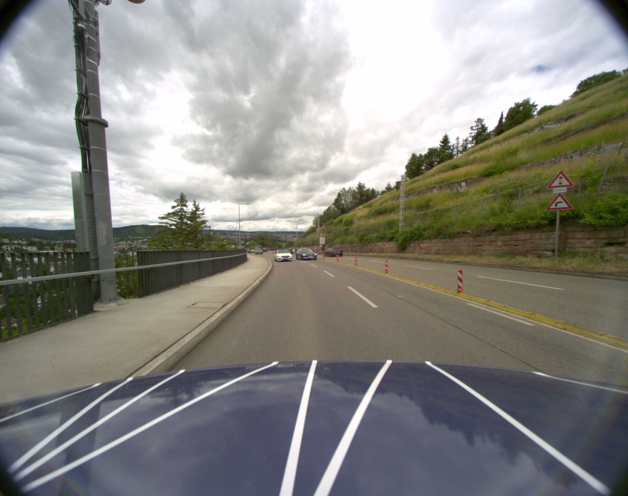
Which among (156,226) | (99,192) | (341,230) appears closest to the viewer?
(99,192)

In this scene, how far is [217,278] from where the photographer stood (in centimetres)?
1115

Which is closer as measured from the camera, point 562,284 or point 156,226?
point 562,284

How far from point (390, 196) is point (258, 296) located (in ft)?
126

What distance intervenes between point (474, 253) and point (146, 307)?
1724 centimetres

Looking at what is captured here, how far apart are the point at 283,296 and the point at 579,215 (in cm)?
1326

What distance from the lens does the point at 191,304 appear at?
612 cm

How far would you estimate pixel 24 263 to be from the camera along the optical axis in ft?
11.5

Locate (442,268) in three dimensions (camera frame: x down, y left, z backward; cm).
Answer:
(113, -808, -1400)

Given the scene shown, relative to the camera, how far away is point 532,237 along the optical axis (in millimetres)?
11011

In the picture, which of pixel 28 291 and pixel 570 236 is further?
pixel 570 236

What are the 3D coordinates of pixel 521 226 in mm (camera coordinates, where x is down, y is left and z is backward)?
(-1250, -10908, -11645)

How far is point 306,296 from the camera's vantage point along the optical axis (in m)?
7.62

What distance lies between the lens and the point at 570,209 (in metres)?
9.58

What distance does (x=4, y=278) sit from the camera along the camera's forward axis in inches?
130

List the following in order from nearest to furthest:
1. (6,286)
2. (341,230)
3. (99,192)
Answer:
1. (6,286)
2. (99,192)
3. (341,230)

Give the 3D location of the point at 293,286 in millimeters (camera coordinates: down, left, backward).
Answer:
(1567, 953, -9569)

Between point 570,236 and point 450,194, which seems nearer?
point 570,236

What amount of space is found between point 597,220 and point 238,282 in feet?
49.8

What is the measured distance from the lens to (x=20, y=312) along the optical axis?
3.51 metres

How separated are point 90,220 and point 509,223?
17685 millimetres

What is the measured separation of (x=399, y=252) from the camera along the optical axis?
2338 centimetres

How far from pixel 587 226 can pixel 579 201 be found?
2.30 metres
